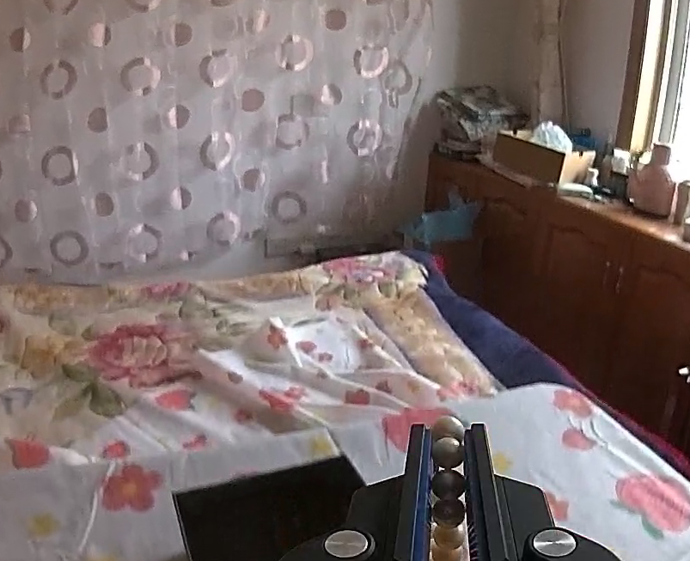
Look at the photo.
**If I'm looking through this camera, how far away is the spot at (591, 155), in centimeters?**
177.2cm

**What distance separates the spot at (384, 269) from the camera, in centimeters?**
150.1cm

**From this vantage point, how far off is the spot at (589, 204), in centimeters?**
158.4cm

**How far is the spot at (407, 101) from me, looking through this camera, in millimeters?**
2217mm

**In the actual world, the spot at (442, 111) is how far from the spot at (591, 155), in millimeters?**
765mm

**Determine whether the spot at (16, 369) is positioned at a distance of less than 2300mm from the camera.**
yes

